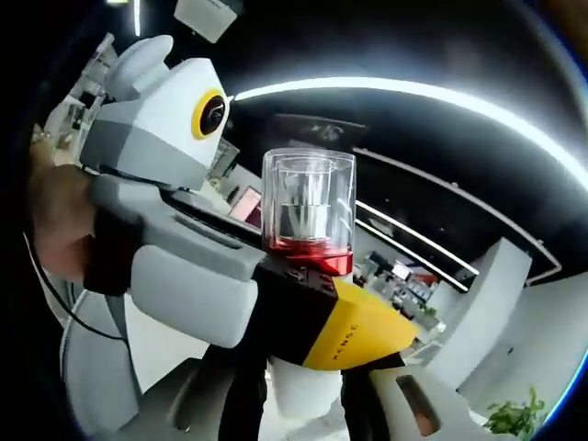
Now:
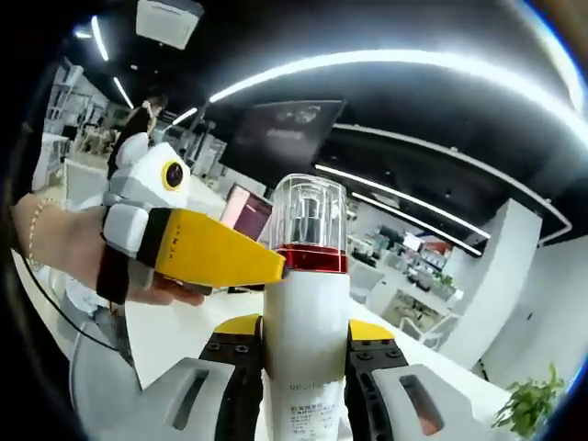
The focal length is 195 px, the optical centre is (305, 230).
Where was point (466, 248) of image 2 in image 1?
[453, 283]
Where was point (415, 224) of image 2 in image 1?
[406, 254]
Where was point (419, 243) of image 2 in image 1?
[407, 272]
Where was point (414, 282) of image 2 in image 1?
[399, 309]
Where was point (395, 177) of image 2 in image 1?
[393, 205]
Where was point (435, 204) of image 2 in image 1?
[428, 236]
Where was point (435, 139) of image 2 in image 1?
[437, 172]
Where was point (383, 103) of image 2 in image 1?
[394, 132]
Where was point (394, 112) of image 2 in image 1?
[403, 142]
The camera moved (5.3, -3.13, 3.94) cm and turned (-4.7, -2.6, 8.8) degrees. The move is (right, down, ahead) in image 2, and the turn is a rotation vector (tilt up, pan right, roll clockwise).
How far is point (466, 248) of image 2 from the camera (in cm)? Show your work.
Same point in image 1: (453, 283)
Lens distortion: too large to triangulate
Estimated depth ≈ 424.5 cm
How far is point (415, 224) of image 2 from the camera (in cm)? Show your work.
Same point in image 1: (406, 254)
Lens distortion: too large to triangulate
Estimated depth ≈ 521.3 cm
